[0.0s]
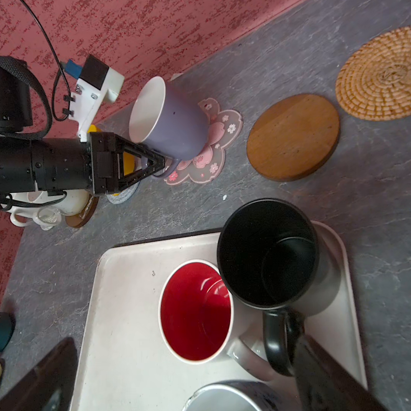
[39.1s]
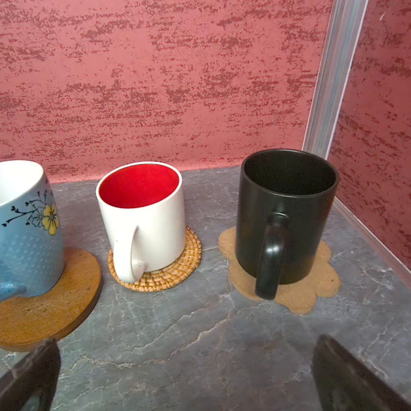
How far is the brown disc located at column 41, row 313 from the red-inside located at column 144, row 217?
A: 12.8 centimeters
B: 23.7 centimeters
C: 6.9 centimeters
A
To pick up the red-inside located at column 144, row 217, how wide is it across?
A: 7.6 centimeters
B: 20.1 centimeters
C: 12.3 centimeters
A
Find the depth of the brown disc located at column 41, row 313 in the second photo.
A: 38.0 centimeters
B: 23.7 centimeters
B
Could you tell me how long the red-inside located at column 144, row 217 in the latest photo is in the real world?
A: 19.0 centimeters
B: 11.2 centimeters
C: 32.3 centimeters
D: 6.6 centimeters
B
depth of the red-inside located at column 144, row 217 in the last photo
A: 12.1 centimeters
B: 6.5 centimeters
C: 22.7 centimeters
C
